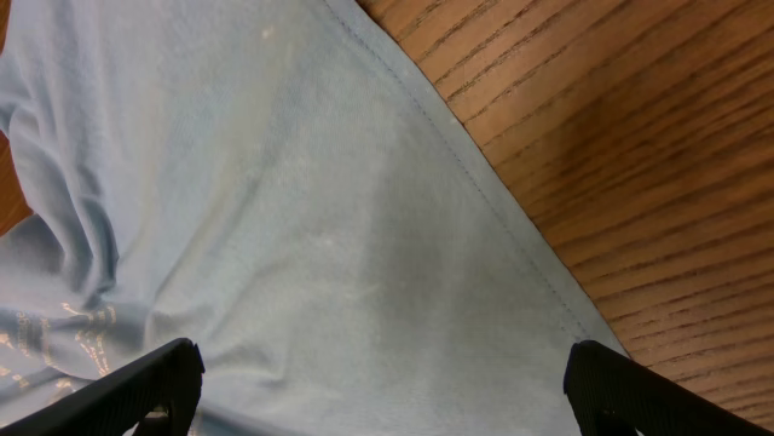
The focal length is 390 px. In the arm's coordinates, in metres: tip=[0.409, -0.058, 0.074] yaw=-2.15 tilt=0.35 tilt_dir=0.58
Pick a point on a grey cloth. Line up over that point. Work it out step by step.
Grey cloth: at (278, 218)
Where the gripper would land: (445, 245)
Offset right in the picture ≈ -0.084 m
Offset up in the picture ≈ 0.004 m
Picture right, in the arm's axes = (cos(yaw), sin(yaw)) = (cos(-2.15), sin(-2.15)) = (-0.547, -0.837)
Picture up, in the arm's axes = (-sin(yaw), cos(yaw)) = (0.837, -0.547)
Move = offset right * picture right + offset up * picture up = -0.084 * (-0.547, -0.837) + 0.004 * (0.837, -0.547) = (0.049, 0.068) m
Target = tip + move = (0.409, -0.058) + (0.049, 0.068) = (0.458, 0.010) m
Length of the move = sqrt(0.049^2 + 0.068^2) = 0.084 m
Already lined up (within 0.02 m)? 0.084 >= 0.02, so no
